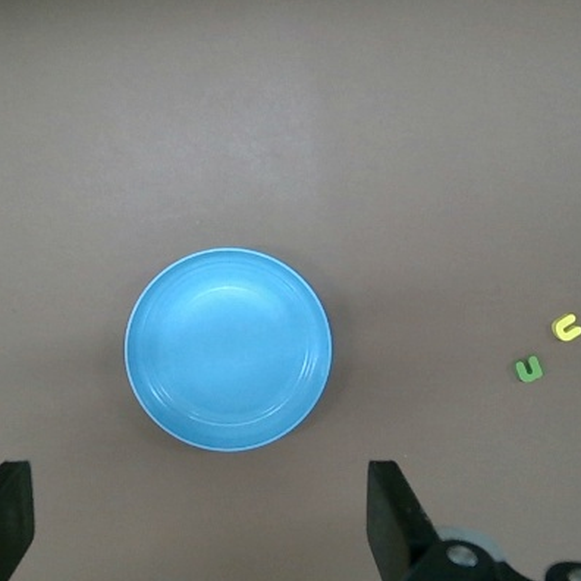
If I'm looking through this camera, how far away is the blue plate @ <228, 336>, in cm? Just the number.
56.4
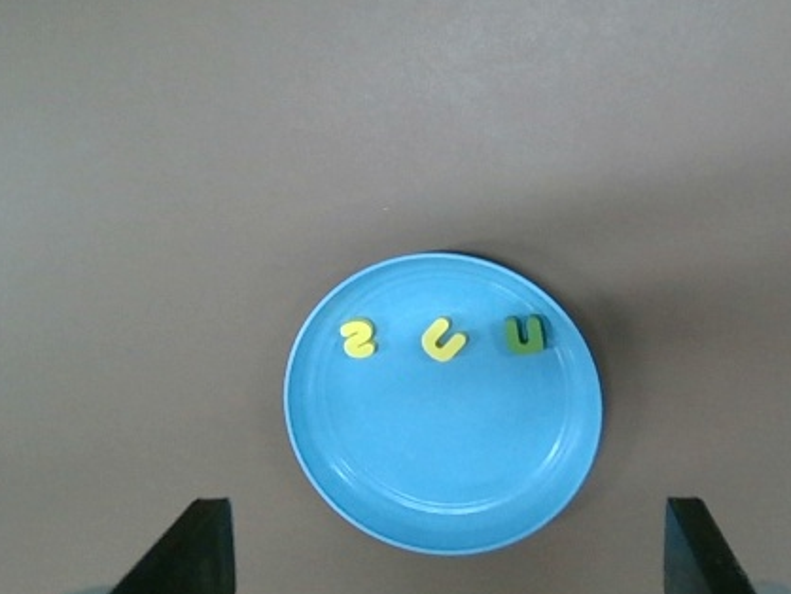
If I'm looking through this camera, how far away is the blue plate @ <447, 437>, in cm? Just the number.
47.6
